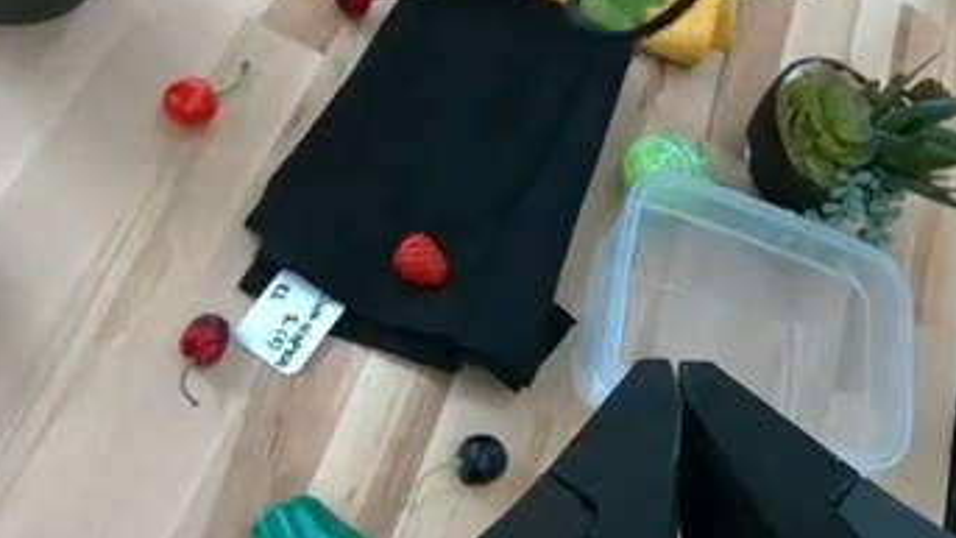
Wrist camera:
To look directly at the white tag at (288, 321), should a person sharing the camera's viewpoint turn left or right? left
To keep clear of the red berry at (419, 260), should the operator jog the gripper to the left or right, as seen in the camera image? right
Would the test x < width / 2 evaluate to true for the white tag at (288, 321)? yes
